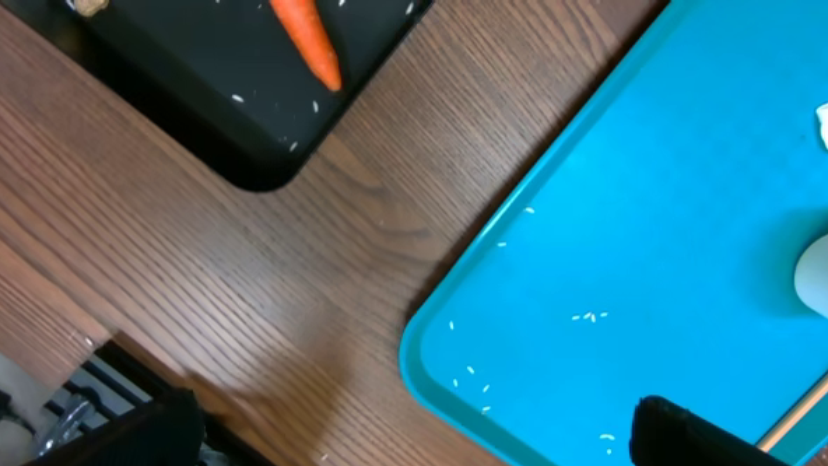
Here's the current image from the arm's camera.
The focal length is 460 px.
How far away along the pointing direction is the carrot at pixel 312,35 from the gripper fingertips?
196 mm along the approach axis.
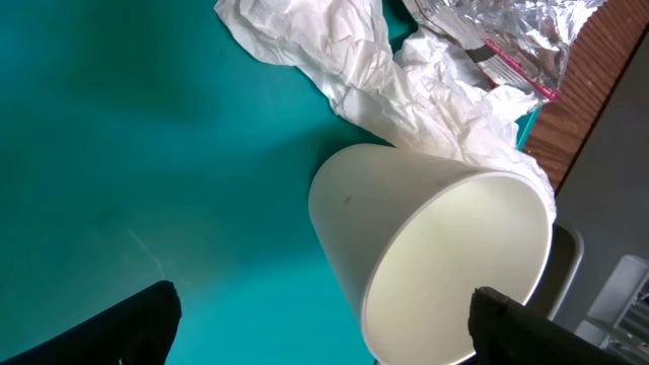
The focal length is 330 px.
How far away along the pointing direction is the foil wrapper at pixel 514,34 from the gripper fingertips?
93 mm along the approach axis.
